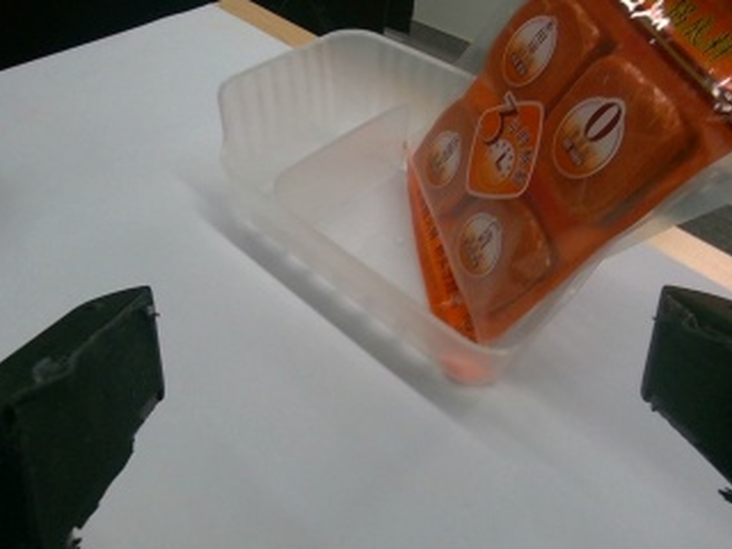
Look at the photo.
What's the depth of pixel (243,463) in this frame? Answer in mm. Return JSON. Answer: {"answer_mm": 248}
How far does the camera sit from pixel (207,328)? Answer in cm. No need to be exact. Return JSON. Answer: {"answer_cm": 30}
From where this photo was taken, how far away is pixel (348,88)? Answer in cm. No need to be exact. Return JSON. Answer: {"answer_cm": 38}
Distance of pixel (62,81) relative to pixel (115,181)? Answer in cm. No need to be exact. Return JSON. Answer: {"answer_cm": 16}
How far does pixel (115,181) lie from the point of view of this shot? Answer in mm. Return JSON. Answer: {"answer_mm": 376}
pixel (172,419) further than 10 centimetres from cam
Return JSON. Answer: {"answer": true}
